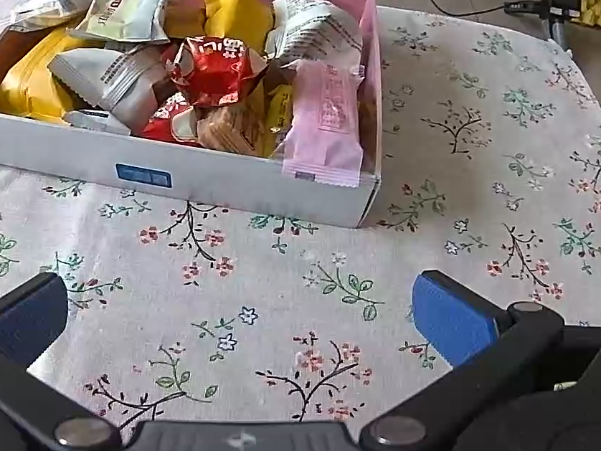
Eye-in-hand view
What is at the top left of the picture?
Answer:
A box of wrapped snacks
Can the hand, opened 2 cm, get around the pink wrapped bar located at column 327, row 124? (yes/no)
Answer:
no
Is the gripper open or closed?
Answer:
The gripper is open.
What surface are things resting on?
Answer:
A floral-patterned tablecloth
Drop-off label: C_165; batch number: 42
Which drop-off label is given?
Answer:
C_165
